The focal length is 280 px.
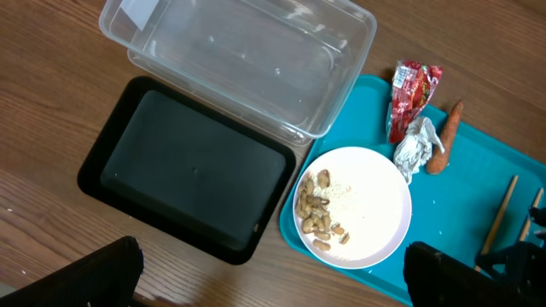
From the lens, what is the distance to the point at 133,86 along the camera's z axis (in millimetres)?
421

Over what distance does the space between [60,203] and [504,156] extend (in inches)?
28.38

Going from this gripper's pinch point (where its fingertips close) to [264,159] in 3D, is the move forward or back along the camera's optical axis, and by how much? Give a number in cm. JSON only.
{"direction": "forward", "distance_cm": 34.2}

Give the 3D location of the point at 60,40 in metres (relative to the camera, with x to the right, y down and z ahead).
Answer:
(-0.333, -0.179, 0.430)

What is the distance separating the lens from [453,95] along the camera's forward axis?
0.472 metres

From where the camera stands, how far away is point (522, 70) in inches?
19.06

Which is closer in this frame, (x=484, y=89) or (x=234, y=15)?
(x=234, y=15)

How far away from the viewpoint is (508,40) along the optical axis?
486mm

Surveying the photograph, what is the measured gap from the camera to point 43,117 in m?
0.420

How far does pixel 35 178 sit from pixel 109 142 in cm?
12.3

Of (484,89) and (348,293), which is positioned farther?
(484,89)

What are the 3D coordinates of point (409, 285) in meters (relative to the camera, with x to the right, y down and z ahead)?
(0.046, 0.044, 0.093)

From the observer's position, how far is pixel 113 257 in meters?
0.080

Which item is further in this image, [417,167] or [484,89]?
[484,89]

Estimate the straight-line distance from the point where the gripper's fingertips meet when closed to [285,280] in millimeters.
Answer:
375

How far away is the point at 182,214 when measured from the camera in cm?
42.5

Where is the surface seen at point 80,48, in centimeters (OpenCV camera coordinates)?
(-30.3, -16.7, 43.1)

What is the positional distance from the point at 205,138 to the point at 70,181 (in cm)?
21.3

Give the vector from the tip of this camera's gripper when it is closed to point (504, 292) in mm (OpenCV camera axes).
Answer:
(52, -3, -34)

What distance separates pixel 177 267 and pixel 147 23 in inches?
14.61

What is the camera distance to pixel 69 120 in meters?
0.422

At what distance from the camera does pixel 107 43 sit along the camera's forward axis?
43.4 cm

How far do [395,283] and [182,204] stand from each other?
0.361 m

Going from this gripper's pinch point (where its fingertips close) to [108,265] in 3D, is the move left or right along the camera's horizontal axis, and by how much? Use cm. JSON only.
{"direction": "left", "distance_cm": 4.5}

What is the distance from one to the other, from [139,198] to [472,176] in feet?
1.780
